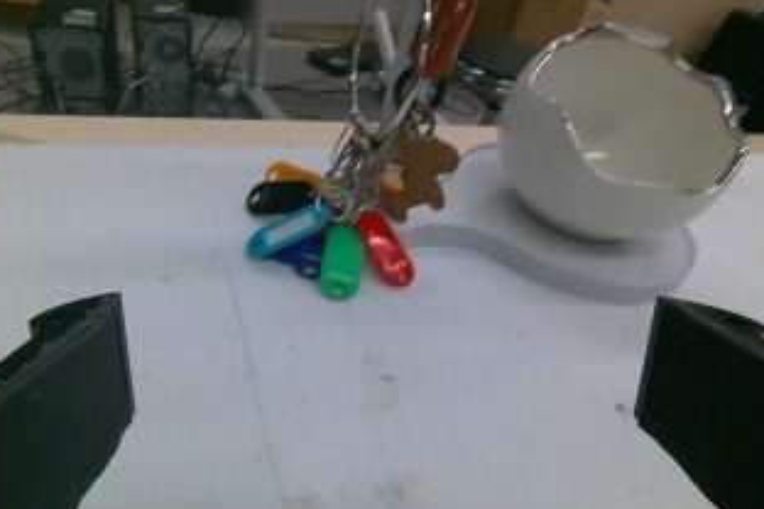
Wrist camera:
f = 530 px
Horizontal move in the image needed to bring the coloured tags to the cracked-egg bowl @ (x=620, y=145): right.
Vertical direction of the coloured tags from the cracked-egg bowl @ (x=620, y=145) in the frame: down
